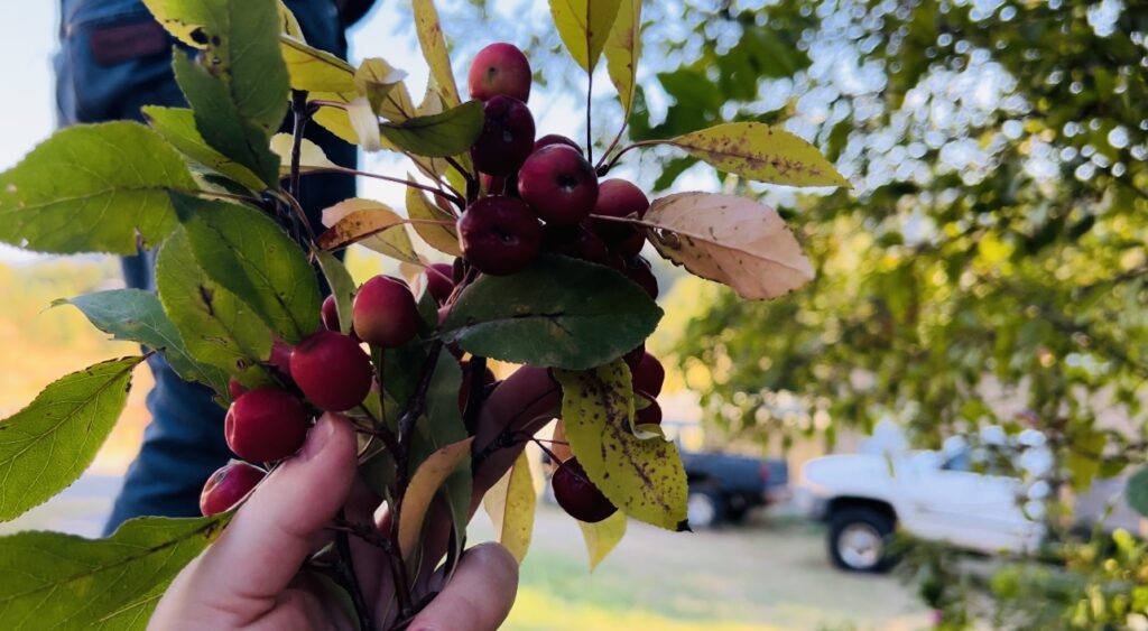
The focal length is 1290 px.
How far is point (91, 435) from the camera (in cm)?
38.8
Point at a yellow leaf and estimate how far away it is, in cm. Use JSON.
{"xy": [760, 155], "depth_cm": 38.8}
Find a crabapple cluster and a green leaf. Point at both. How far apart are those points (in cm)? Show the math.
Crabapple cluster: pixel (553, 225), depth ≈ 36.3 cm
Green leaf: pixel (554, 316), depth ≈ 35.0 cm
Offset in the image plane ≈ 2.5 cm
Depth offset = 36.3 - 35.0 = 1.3 cm
Straight-line distance = √(offset in the image plane² + depth offset²) = √(2.5² + 1.3²) = 2.8 cm
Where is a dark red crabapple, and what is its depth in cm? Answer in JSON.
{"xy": [266, 425], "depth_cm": 34.2}
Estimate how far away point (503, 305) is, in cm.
35.4
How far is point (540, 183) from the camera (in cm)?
34.4
